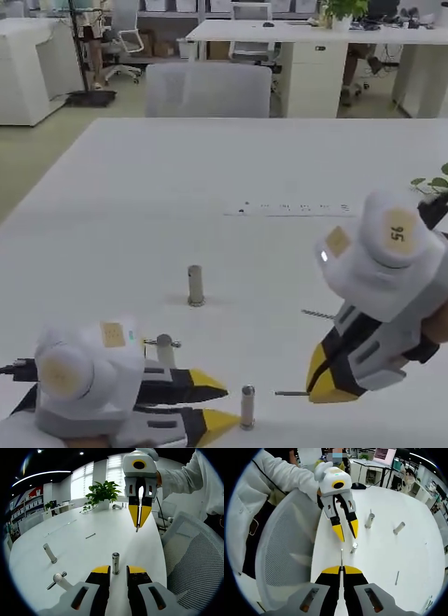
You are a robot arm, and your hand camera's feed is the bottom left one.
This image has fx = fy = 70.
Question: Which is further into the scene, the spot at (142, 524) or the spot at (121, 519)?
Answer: spot at (121, 519)

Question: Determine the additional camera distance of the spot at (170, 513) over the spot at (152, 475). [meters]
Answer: 1.23

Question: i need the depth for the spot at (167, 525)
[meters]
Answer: 1.27

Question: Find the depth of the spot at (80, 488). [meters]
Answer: 2.71

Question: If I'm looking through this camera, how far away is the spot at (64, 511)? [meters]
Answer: 2.59

